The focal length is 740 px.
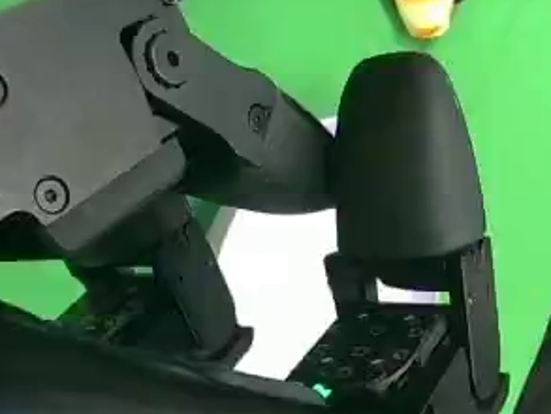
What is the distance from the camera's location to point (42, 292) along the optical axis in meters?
0.251

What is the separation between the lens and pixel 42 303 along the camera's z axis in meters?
0.251

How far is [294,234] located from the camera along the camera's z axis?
36.0 cm

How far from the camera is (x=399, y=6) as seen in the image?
42.4 centimetres

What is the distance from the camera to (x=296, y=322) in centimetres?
36.0
